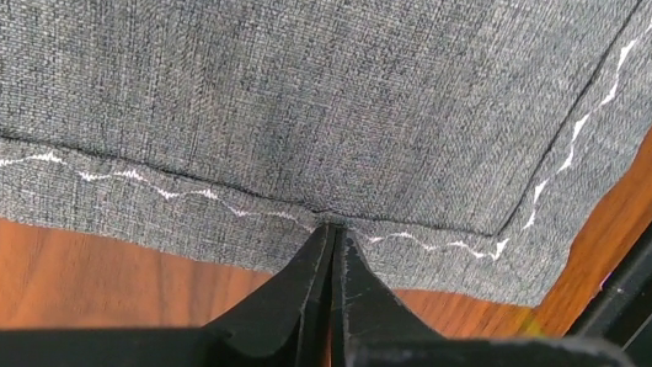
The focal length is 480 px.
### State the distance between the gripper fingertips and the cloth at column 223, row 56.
About 63 mm.

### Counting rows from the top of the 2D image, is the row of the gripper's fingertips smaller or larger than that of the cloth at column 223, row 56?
Larger.

